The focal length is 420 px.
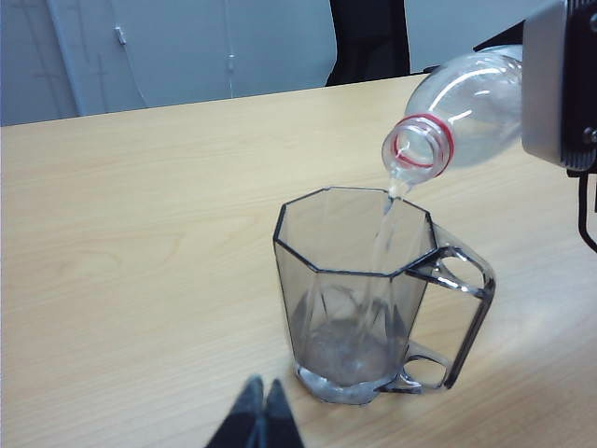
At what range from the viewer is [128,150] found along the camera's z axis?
533mm

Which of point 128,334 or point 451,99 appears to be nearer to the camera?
point 451,99

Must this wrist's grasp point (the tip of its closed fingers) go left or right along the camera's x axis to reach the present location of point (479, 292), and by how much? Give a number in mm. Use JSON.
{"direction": "right", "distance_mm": 86}

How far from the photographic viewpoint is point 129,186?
45.5cm

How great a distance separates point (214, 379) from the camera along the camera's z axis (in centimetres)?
25.5

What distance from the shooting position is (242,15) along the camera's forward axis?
171.5 centimetres

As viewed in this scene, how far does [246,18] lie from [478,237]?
1640mm

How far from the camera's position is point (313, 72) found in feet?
6.37

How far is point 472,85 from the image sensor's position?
20.8cm

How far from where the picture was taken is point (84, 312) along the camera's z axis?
0.30m

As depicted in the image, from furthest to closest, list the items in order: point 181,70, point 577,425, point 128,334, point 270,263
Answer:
point 181,70 → point 270,263 → point 128,334 → point 577,425

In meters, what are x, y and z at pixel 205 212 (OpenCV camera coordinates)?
(-0.098, -0.012, 0.411)

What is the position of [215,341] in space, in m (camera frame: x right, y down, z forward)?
(-0.060, 0.076, 0.279)

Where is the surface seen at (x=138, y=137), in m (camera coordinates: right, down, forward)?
(-0.223, -0.116, 0.566)

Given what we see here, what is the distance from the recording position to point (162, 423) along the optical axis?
0.23 m

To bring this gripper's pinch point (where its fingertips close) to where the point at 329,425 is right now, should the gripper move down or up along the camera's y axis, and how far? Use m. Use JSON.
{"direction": "down", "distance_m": 0.071}

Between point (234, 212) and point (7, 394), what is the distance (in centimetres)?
22.5

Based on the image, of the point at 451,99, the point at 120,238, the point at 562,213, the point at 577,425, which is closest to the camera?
the point at 451,99

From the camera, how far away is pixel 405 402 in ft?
0.80

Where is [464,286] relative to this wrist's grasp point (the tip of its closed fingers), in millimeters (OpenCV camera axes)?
(78, -11, 91)

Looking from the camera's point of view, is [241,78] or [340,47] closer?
[340,47]

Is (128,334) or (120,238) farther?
(120,238)

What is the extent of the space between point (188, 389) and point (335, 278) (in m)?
0.13

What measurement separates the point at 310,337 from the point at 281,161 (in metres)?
0.33

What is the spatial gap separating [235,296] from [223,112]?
41.5 centimetres

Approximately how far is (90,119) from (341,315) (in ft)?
1.89

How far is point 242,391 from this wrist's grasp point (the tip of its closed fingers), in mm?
166
